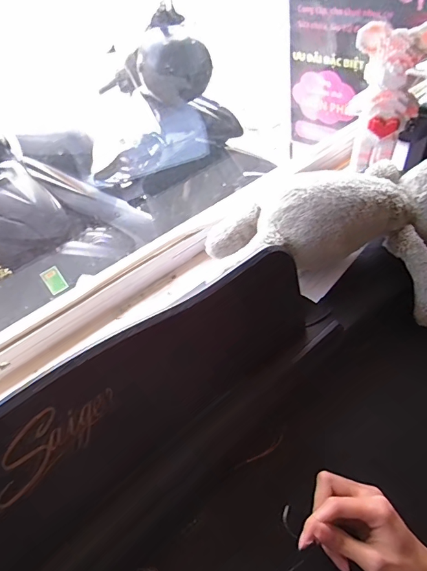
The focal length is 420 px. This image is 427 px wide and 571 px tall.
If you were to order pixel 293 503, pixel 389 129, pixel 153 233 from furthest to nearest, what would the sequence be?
pixel 153 233 > pixel 389 129 > pixel 293 503

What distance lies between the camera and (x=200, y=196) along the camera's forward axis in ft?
5.46

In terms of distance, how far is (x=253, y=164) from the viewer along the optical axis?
165.1 centimetres

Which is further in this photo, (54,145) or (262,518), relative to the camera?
(54,145)

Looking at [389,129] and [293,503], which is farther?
[389,129]

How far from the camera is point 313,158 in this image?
98.3cm

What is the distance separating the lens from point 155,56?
4.194 feet

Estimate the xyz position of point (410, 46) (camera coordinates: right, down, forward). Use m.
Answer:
(0.373, -0.450, 0.805)

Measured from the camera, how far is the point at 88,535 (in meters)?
0.43

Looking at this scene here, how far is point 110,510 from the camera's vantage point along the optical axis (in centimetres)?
45.1

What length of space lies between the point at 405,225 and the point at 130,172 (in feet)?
4.32

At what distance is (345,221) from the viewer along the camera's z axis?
1.709 ft

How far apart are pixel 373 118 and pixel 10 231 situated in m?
0.92

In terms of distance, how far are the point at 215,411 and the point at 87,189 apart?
4.604 feet

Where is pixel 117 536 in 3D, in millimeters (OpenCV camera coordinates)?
(-105, 273, 442)

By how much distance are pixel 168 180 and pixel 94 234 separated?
0.43m

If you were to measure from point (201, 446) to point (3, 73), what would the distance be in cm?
249.6

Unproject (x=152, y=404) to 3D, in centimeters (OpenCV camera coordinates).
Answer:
(-7.4, 14.4, 50.0)

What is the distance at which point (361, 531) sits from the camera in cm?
38.2

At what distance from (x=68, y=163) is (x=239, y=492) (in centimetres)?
154.4

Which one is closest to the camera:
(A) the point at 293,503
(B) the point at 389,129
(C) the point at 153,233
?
(A) the point at 293,503

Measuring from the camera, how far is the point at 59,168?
5.536 feet
